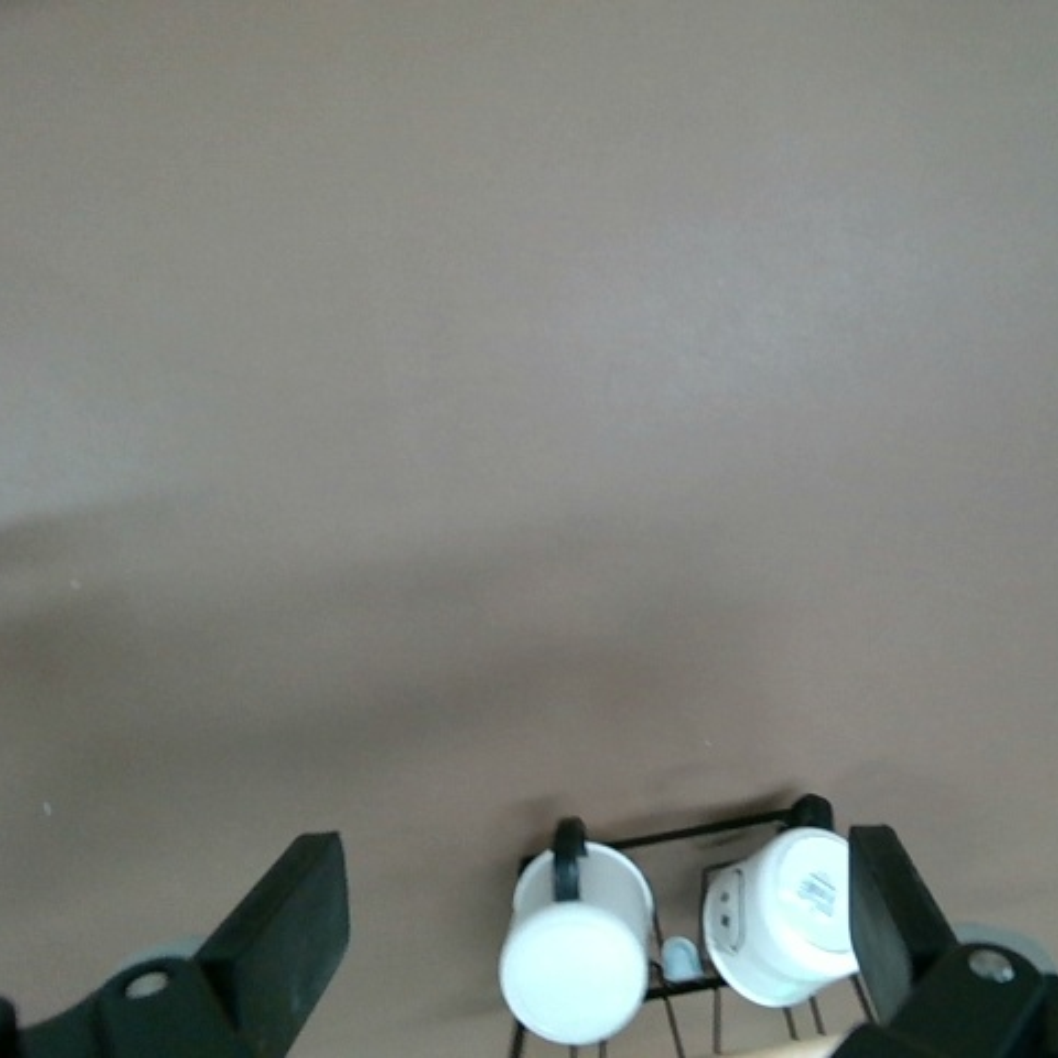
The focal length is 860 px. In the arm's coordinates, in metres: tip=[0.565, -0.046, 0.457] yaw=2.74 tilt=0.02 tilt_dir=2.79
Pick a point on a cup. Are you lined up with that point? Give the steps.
Cup: at (779, 904)
Spot straight below the gripper: (624, 542)
Error right in the image ≈ 0.086 m
Error up in the image ≈ -0.195 m
Image right, in the arm's axes = (cos(yaw), sin(yaw)) = (cos(2.74), sin(2.74)) = (-0.920, 0.391)
Image up, in the arm's axes = (-sin(yaw), cos(yaw)) = (-0.391, -0.920)
Move = error right × image right + error up × image up = 0.086 × (-0.920, 0.391) + (-0.195) × (-0.391, -0.920) = (-0.003, 0.213) m
Goal = tip + move = (0.565, -0.046) + (-0.003, 0.213) = (0.562, 0.167) m
Distance to move = √((-0.003)² + 0.213²) = 0.213 m
Lined up (within 0.02 m)? 0.213 ≥ 0.02, so no
